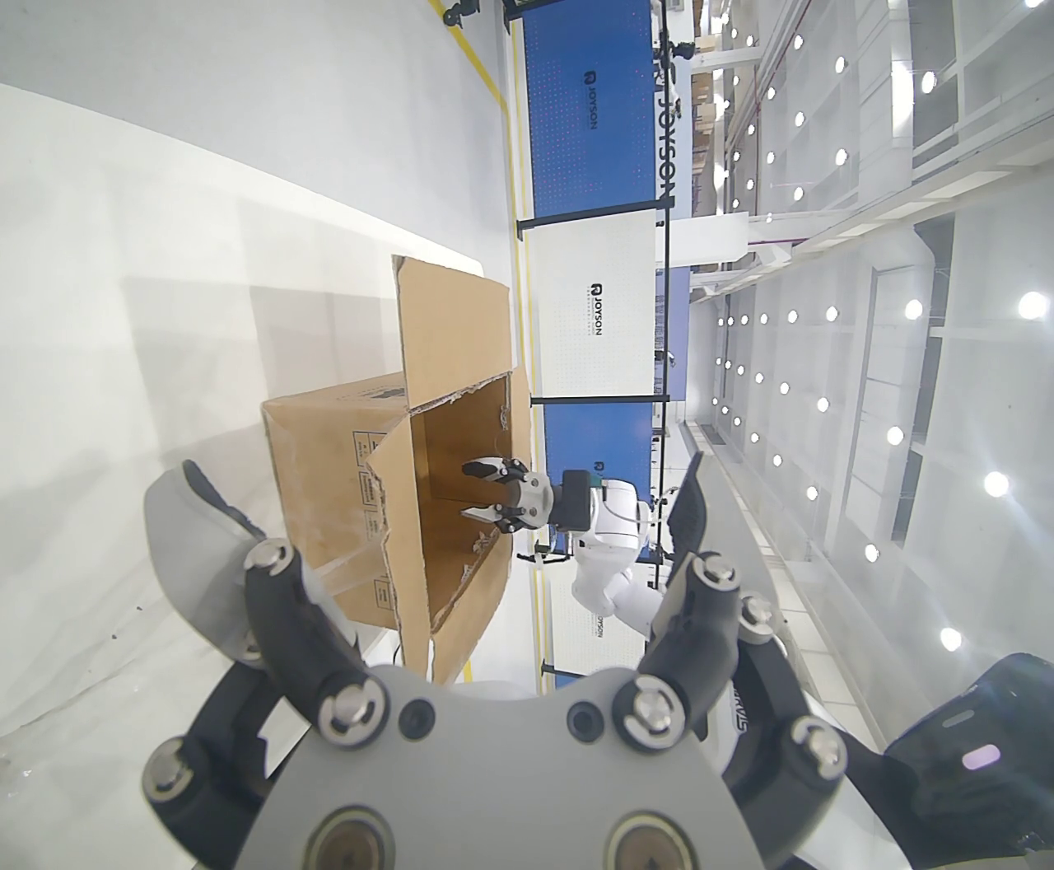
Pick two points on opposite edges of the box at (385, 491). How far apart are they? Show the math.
Real span ≈ 35.0 cm
Opposite edges: (362, 622), (426, 263)
Span in the image = √((426 − 362)² + (622 − 263)²) = 365 px
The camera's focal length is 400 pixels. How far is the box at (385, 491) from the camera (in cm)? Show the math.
Distance = focal length × real span ÷ span in the image = 400 × 35.0 ÷ 365 = 38.4 cm
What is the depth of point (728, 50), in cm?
467.6
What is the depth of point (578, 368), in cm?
328.8
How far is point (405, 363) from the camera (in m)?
0.30
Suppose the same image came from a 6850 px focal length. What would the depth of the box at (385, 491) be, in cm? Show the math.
Distance = focal length × real span ÷ span in the image = 6850 × 35.0 ÷ 365 = 656.8 cm
